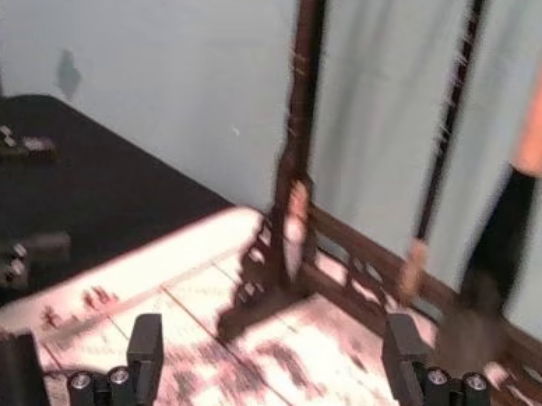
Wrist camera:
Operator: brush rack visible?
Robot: Yes
